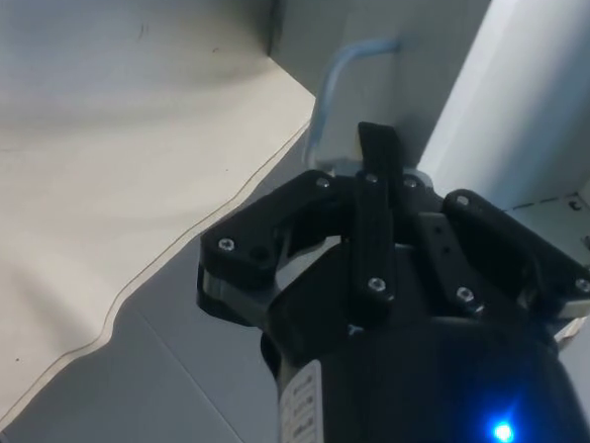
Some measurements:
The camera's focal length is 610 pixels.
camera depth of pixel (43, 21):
0.40 metres.
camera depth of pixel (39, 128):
0.45 metres.
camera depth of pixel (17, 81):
0.41 metres.
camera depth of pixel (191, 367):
1.28 metres.
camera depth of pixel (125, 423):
1.26 metres.
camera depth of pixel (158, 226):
0.63 metres.
